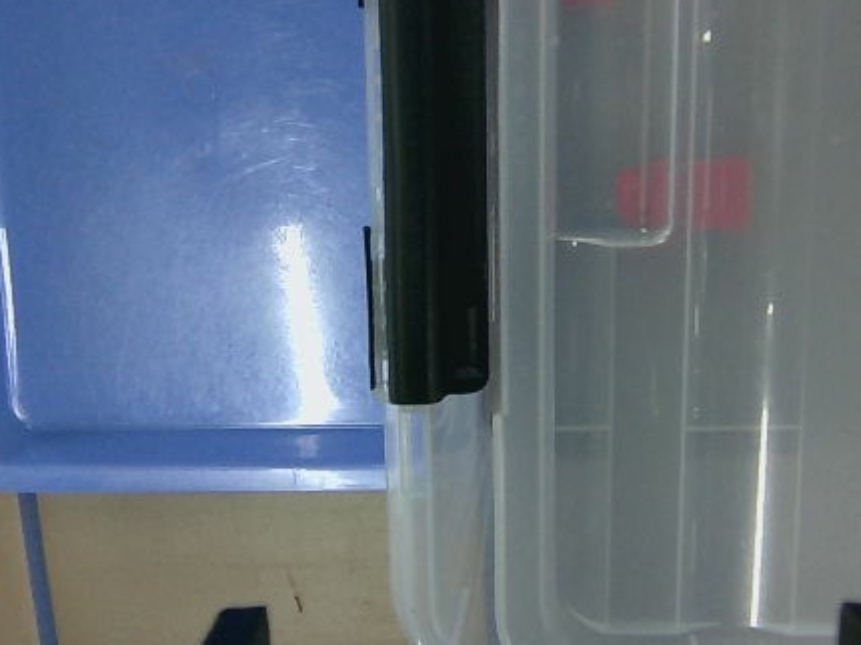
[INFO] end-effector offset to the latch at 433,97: Left by 29 mm, up by 100 mm, forward by 131 mm
